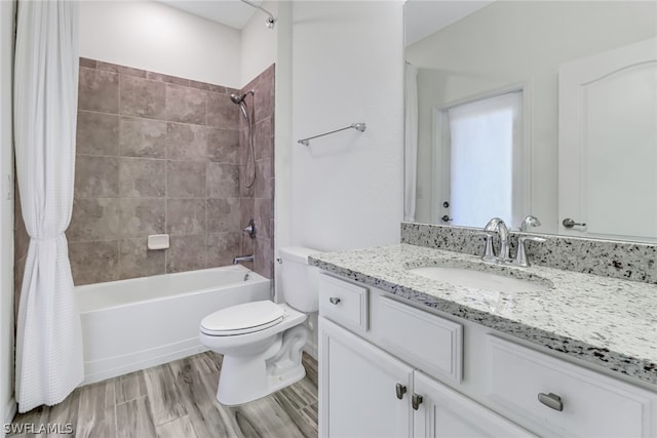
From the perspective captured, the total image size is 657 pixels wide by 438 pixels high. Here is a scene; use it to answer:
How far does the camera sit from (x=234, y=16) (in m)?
2.71

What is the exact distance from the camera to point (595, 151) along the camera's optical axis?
862mm

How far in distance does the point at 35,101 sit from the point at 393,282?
194 cm

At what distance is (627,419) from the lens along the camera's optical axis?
44cm

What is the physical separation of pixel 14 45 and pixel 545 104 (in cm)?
241

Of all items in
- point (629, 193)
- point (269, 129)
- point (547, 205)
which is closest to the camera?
point (629, 193)

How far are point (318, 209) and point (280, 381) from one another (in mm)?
1077

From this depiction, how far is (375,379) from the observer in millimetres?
864

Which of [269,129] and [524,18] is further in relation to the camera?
[269,129]

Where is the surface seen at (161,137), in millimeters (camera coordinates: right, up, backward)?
(-1419, 690, -2578)

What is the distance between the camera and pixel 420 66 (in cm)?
134

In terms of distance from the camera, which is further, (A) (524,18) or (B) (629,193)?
(A) (524,18)

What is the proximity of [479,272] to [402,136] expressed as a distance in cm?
73

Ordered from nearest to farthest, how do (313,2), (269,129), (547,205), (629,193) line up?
1. (629,193)
2. (547,205)
3. (313,2)
4. (269,129)

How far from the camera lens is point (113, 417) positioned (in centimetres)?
151

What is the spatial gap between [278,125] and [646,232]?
6.82 feet

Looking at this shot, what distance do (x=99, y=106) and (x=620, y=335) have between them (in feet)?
10.1

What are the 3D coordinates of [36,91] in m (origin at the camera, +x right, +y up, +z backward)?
(-1.46, 0.64, -1.52)

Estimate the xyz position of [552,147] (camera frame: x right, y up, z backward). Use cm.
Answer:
(70, 22, -95)

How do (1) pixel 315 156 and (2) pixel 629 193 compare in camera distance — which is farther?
(1) pixel 315 156

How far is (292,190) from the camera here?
7.66ft

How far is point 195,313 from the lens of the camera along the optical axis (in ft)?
7.13

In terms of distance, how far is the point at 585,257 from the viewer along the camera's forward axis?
0.86 metres
